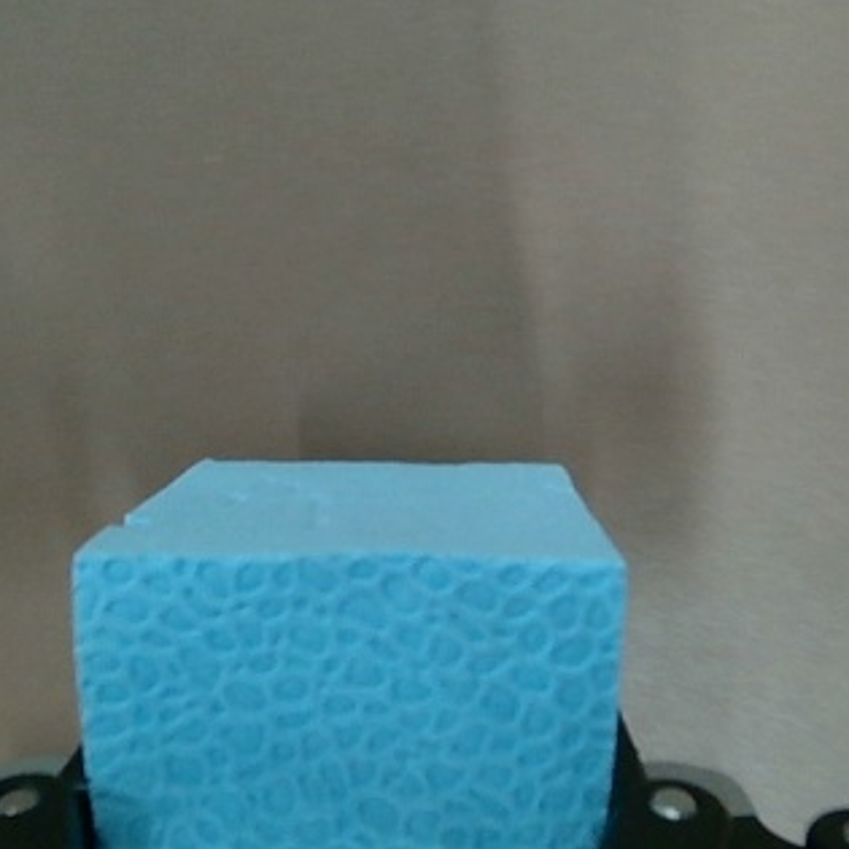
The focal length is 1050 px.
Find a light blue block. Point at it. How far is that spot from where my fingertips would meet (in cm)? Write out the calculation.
Where the fingertips would meet: at (371, 743), depth ≈ 16.4 cm
Light blue block: at (349, 667), depth ≈ 10.7 cm
Forward = object depth - fingertip depth = 10.7 - 16.4 = -5.7 cm
Right of the fingertips ≈ 0.1 cm
Down from the fingertips ≈ -3.0 cm
Distance = sqrt(forward^2 + right^2 + down^2) = sqrt((-5.7)^2 + 0.1^2 + (-3.0)^2) = 6.4 cm
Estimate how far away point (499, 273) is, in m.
0.174
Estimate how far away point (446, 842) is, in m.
0.109
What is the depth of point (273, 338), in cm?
17.8
